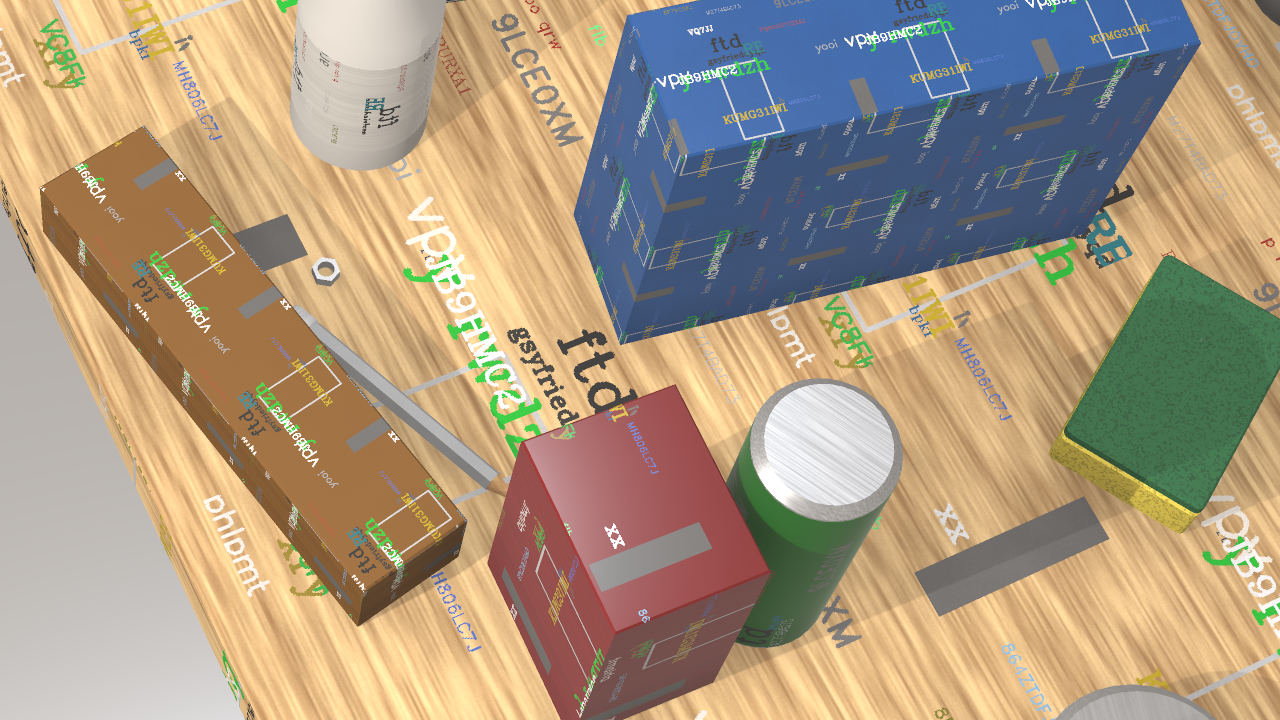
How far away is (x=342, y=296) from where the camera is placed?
1.109 metres

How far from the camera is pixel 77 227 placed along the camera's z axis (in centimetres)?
106.3

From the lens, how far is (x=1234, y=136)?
120.4cm

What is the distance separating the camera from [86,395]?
177.7 cm

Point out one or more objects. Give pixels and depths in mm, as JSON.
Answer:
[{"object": "sponge", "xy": [1172, 395], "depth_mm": 1114}, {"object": "can", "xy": [811, 496], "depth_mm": 954}]

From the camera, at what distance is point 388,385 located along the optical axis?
108.7 centimetres

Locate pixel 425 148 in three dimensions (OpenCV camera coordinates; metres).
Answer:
(-0.086, -0.085, 1.143)

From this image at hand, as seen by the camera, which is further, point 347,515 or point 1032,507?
point 1032,507

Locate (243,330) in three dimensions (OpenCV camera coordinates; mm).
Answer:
(-147, -11, 1055)

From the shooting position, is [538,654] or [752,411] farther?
[752,411]

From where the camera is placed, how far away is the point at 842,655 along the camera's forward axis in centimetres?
107.6

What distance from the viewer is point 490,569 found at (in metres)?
1.068

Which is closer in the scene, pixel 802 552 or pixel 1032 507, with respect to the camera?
pixel 802 552

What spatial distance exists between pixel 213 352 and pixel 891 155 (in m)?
0.259

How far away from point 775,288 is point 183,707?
70.8 cm

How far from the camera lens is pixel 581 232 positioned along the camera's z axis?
113.4 cm

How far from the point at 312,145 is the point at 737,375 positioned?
0.629ft

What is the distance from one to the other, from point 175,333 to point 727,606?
0.770 ft
